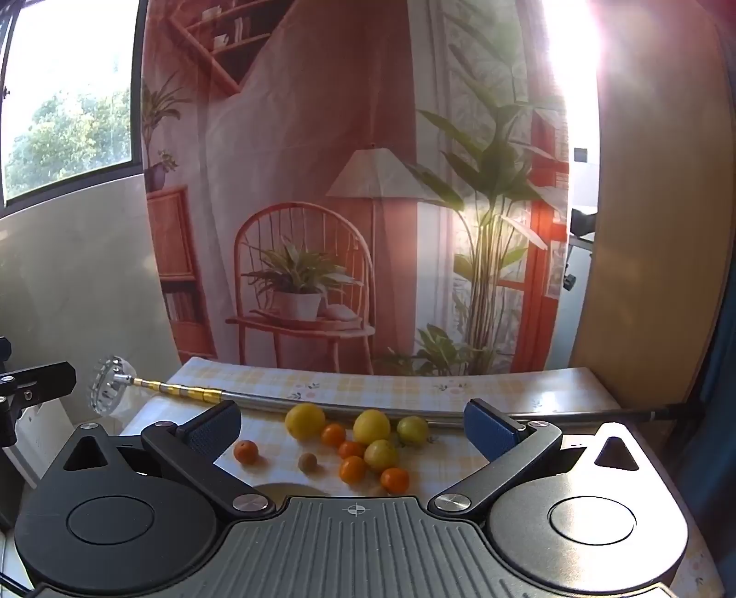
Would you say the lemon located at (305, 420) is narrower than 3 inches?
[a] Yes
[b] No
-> a
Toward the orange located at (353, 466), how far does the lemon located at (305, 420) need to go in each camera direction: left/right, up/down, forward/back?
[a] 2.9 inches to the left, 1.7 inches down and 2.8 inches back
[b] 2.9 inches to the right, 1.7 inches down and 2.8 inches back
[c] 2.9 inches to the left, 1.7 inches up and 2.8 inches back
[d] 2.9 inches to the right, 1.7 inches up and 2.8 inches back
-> b
